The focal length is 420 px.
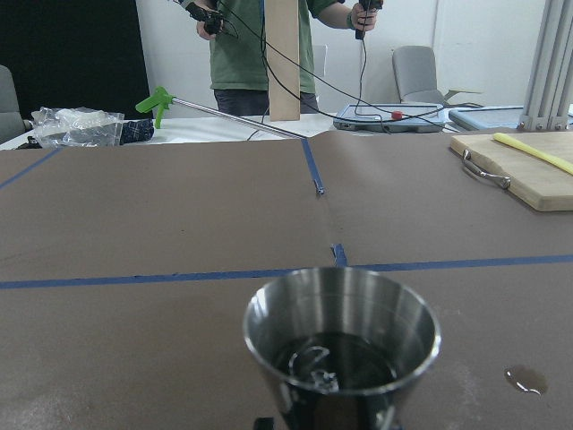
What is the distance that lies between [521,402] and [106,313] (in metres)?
0.264

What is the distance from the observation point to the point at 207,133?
1.172 m

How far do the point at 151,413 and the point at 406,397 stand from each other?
5.16 inches

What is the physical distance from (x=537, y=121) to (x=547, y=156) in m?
0.198

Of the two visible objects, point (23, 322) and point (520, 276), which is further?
point (520, 276)

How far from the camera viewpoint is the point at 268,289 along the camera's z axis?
23.0 cm

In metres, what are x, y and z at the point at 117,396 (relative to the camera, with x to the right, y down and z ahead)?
(-0.094, 0.099, 0.230)

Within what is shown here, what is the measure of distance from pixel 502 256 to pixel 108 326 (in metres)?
0.310

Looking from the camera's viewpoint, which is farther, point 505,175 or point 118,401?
point 505,175

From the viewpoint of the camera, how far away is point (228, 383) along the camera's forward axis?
235 millimetres

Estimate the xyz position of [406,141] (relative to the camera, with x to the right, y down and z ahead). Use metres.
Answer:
(0.190, -0.122, 0.665)

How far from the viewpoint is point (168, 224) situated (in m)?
0.421

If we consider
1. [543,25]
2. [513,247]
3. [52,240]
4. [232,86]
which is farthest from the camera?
[232,86]

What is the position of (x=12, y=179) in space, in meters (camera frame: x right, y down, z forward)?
(-0.367, -0.050, 0.554)

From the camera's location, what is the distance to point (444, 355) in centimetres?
25.0

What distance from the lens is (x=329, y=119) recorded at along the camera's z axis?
128.8cm

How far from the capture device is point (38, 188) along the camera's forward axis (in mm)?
524

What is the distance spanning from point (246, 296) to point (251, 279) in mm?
23

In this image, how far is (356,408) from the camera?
0.173 m

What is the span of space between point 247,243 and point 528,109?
551mm

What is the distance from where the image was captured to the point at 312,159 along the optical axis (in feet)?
1.935

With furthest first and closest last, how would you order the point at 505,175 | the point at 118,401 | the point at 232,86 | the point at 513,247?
the point at 232,86 > the point at 505,175 > the point at 513,247 > the point at 118,401

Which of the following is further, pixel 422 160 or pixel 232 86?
pixel 232 86
